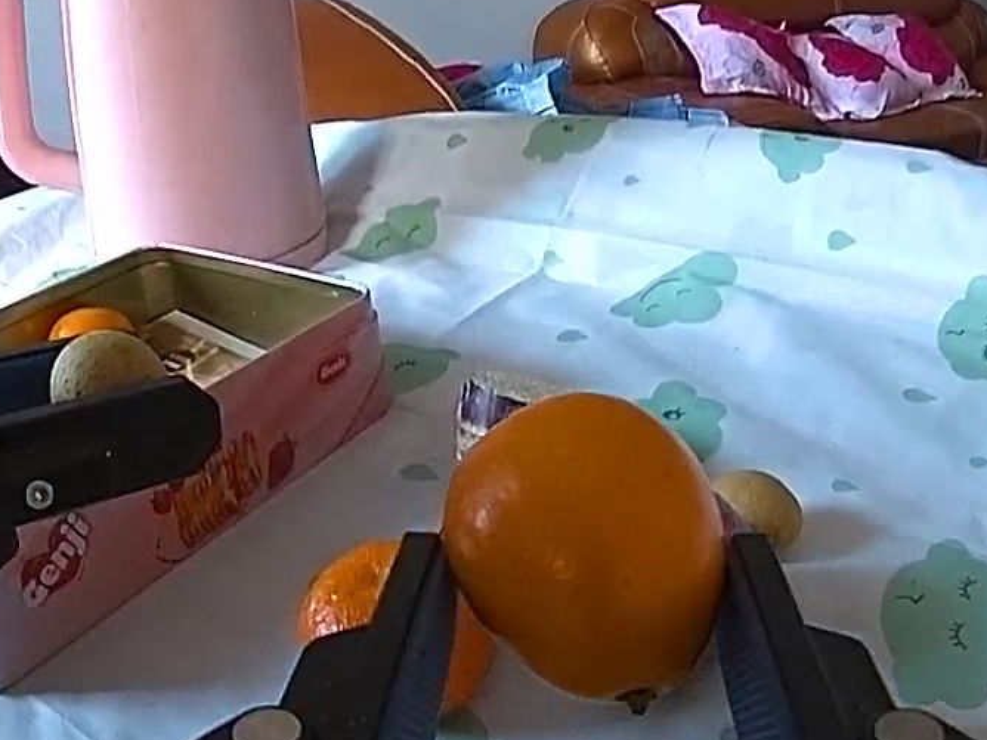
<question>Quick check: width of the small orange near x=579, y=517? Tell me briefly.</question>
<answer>Something like 3.8 cm.</answer>
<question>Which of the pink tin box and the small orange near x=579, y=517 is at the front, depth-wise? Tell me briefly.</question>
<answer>The small orange sits closer.</answer>
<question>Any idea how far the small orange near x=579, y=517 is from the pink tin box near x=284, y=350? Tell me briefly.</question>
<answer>Roughly 21.0 cm.</answer>
